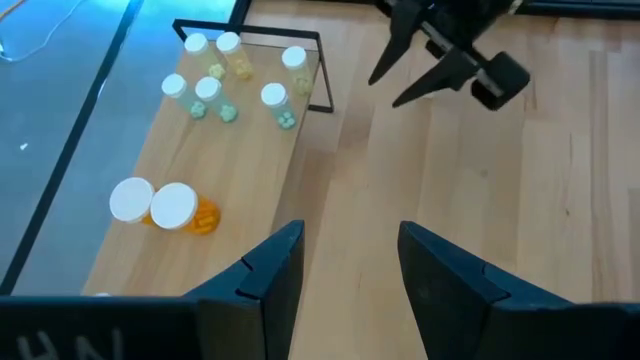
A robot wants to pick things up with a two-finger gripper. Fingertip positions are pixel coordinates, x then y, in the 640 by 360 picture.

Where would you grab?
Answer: [[260, 117], [299, 100]]

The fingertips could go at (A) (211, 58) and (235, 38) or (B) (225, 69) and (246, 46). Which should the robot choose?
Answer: B

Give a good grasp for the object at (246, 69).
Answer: [[225, 69], [247, 47]]

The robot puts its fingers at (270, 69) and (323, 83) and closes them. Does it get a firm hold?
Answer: Yes

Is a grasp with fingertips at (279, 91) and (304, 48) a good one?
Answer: Yes

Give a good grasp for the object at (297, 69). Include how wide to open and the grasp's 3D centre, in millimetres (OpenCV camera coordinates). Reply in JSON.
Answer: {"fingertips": [[279, 77], [317, 66]], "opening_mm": 48, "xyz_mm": [-29, -135, 391]}

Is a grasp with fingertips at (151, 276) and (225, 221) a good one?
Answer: No

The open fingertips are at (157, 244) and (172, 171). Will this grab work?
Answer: Yes

